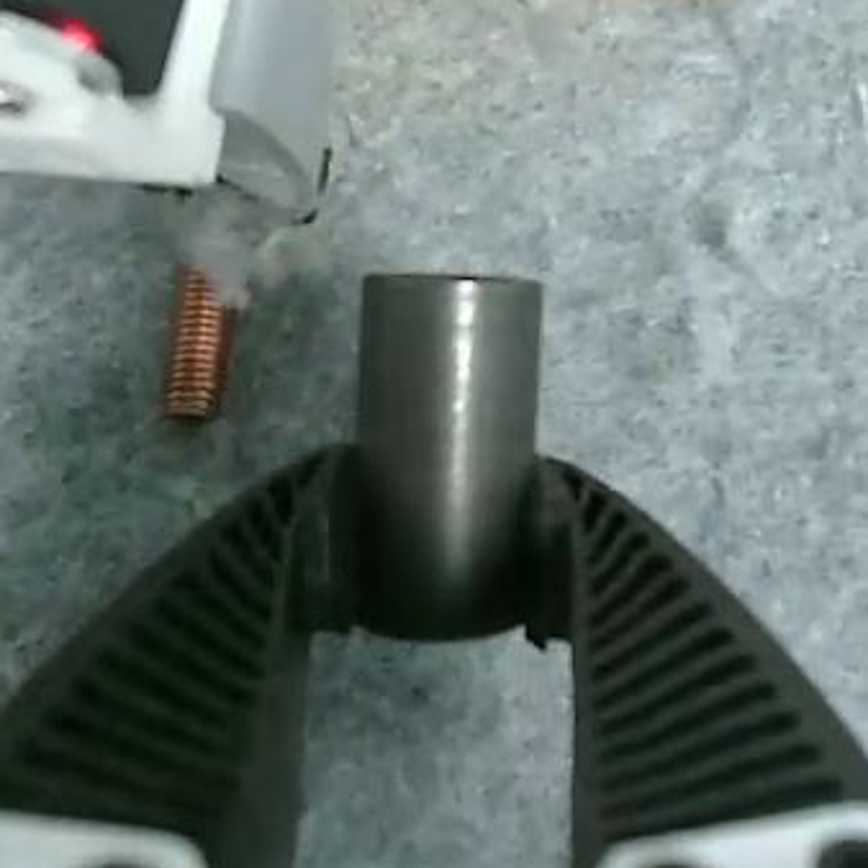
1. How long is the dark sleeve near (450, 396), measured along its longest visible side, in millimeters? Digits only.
34
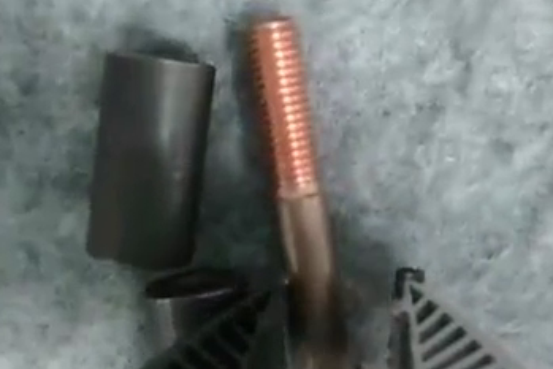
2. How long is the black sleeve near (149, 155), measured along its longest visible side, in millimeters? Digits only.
34
